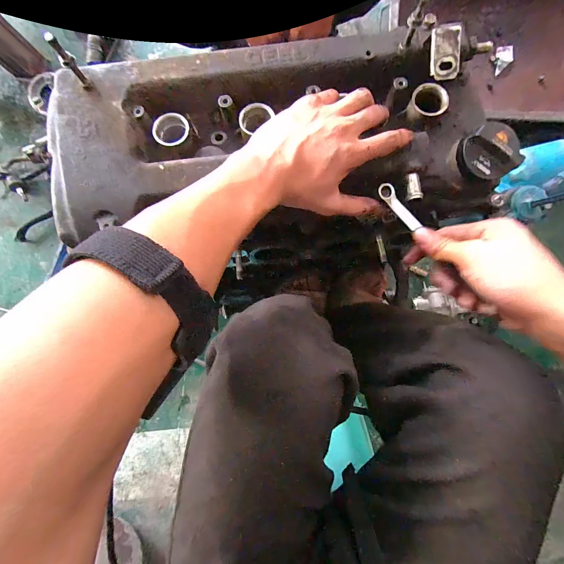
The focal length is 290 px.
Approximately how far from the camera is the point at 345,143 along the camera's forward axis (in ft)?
0.787

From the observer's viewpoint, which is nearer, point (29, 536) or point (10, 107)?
point (29, 536)

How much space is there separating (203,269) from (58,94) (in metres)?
0.280

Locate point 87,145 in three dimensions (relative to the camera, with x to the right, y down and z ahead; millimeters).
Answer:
(-189, -133, 285)

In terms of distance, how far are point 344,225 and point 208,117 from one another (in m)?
0.200

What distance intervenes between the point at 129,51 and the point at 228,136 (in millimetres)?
858

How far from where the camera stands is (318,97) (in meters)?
0.249

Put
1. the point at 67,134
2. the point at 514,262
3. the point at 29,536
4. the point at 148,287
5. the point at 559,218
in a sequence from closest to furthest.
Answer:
1. the point at 29,536
2. the point at 148,287
3. the point at 514,262
4. the point at 67,134
5. the point at 559,218

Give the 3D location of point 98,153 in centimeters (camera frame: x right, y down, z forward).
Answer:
(-17.9, -12.5, 28.6)

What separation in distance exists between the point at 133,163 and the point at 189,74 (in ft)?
0.339

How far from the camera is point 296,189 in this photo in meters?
0.258

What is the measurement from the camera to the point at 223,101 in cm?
29.2

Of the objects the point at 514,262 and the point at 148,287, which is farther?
the point at 514,262

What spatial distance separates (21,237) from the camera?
90.3 centimetres

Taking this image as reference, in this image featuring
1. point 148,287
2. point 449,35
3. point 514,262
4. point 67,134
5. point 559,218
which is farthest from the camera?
point 559,218

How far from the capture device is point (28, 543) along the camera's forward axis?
0.080 meters

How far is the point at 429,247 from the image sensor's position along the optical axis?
0.259 meters

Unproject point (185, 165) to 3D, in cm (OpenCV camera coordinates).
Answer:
(-9.3, -11.2, 28.3)

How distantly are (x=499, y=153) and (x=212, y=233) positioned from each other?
27.2cm

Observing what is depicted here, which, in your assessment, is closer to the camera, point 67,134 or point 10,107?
point 67,134

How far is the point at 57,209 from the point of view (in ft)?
0.988

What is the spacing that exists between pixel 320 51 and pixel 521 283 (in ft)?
0.899

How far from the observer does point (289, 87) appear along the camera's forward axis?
0.986 feet
